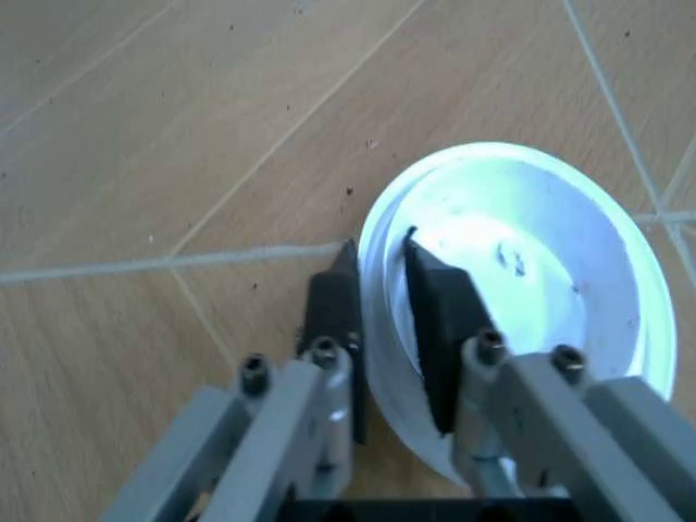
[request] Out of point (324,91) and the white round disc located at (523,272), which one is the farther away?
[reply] Point (324,91) is more distant.
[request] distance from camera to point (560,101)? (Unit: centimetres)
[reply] About 19.2 cm from the camera.
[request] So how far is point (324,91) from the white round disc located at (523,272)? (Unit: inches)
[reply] The distance is about 5.4 in.
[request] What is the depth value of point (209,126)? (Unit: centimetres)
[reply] Roughly 21.4 cm.
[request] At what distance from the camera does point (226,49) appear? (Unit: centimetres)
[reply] Depth: 24.1 cm.
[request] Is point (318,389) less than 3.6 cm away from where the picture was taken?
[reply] no
